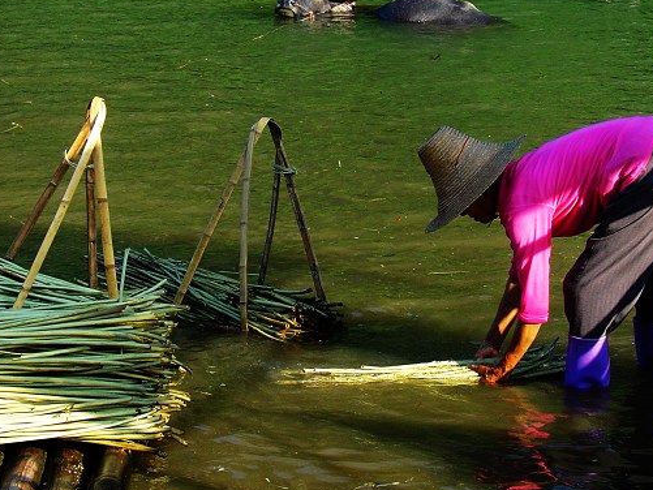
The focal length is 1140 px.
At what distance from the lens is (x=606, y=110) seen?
7.86 meters

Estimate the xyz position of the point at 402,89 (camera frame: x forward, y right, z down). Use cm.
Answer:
(854, 57, -117)

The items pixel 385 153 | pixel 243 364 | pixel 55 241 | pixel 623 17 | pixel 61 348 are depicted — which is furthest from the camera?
pixel 623 17

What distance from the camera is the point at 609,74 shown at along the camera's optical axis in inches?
344

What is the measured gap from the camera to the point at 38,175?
263 inches

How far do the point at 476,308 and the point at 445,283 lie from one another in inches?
12.0

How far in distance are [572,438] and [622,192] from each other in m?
0.87

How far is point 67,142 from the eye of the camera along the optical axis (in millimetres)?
7281

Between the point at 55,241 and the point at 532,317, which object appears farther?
the point at 55,241

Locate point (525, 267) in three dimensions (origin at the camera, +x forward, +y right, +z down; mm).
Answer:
(3778, 661, 76)

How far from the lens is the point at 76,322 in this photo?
3.79 meters

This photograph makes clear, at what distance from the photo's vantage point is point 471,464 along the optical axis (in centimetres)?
379

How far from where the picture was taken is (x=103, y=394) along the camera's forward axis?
145 inches

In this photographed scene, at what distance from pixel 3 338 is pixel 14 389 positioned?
0.61ft

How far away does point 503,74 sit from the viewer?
29.1 feet

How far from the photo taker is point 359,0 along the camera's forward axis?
37.9 feet

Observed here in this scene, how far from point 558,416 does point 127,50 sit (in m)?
6.43

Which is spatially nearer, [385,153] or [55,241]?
[55,241]

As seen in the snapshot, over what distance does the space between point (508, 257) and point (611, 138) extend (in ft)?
5.62

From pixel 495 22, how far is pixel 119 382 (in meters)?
7.67

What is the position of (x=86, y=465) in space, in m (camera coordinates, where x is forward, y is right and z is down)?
(3.67, -0.77, 0.71)

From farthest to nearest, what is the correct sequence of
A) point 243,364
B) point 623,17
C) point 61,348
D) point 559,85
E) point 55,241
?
point 623,17 > point 559,85 > point 55,241 > point 243,364 > point 61,348

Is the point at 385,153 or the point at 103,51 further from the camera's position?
the point at 103,51
